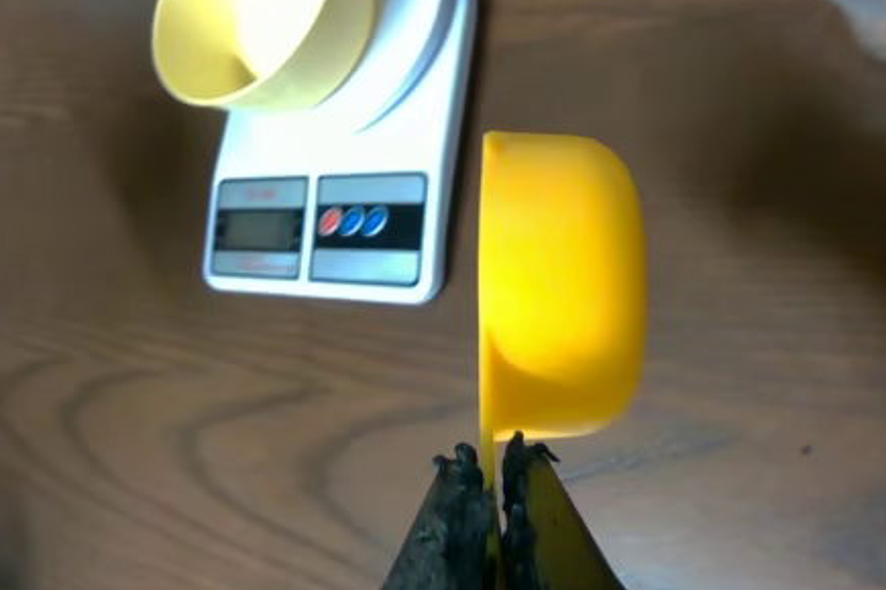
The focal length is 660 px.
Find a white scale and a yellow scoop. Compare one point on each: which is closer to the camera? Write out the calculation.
White scale: pixel (333, 175), depth: about 34.2 cm
Yellow scoop: pixel (565, 257), depth: about 9.9 cm
Comparison: 9.9 < 34.2
Closer to the camera: yellow scoop
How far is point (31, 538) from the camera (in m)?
0.42
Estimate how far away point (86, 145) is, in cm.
48.8
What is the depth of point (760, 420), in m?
0.25
